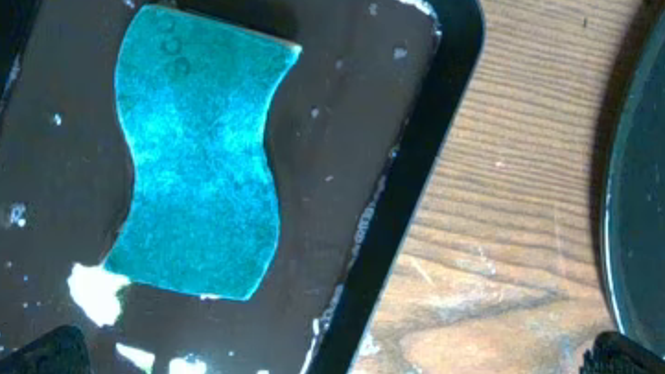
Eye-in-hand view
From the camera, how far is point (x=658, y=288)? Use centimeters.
roughly 33.1 cm
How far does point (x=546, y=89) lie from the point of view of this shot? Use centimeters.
roughly 30.5 cm
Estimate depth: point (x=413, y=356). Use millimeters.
roughly 322 mm
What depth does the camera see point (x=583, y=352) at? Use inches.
roughly 13.4 in
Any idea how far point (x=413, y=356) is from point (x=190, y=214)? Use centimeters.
roughly 14.5 cm
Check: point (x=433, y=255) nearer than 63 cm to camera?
yes
